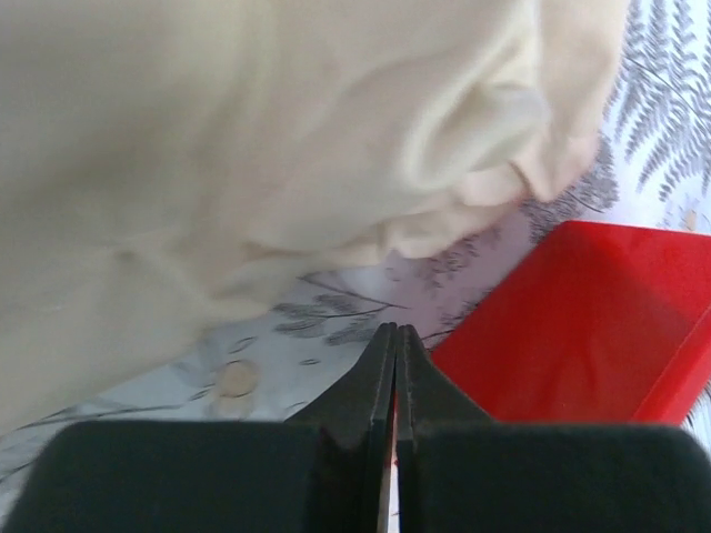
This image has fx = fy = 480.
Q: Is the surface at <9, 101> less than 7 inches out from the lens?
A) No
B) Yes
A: B
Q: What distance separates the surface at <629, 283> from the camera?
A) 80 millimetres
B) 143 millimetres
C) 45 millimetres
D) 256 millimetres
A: B
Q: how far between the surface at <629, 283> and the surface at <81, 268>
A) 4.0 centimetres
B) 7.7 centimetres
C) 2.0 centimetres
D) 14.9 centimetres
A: D
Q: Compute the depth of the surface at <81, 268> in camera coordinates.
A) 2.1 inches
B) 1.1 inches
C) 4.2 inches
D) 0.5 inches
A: C
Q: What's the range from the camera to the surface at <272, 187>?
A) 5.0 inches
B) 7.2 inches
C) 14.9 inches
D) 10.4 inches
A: A
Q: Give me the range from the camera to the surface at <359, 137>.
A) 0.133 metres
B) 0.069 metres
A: A
